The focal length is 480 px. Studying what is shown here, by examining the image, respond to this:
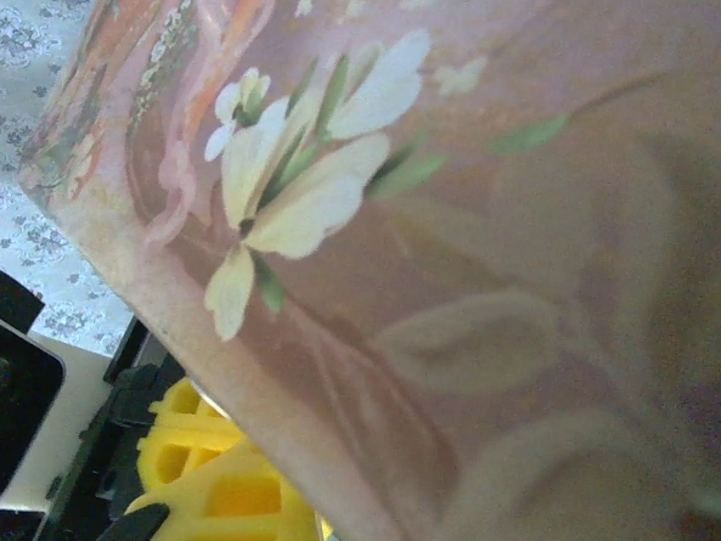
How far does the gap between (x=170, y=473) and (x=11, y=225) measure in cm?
57.0

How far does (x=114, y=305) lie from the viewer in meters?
0.64

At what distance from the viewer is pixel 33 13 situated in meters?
0.52

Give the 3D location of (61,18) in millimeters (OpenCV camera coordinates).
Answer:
(-347, -292, 540)

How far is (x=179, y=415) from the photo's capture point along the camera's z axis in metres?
0.14

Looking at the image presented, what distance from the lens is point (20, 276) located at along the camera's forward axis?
1.855 feet

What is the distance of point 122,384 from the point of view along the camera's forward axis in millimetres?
155

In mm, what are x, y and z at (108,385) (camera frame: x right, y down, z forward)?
(-87, 40, 161)

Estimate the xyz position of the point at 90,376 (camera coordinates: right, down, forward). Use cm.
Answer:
(-9.1, 3.6, 15.8)

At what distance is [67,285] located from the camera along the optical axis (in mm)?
600

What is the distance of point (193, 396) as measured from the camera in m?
0.14

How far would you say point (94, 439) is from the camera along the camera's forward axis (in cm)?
14.4

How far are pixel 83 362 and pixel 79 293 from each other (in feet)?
1.74

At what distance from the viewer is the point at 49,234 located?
22.75 inches
